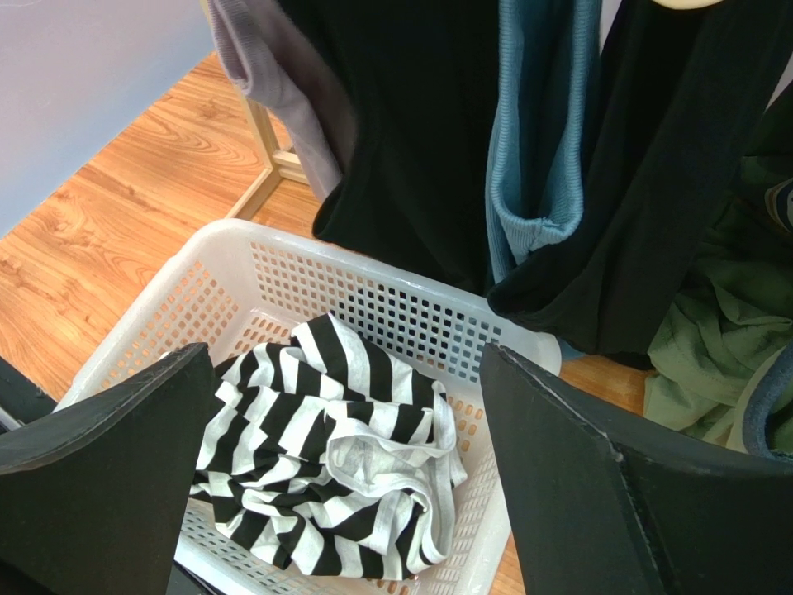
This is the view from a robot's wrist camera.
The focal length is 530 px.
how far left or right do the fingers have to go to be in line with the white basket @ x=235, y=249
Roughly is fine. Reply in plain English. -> Around 11 cm left.
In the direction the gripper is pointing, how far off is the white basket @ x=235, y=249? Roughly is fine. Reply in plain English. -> I'd say 28 cm.
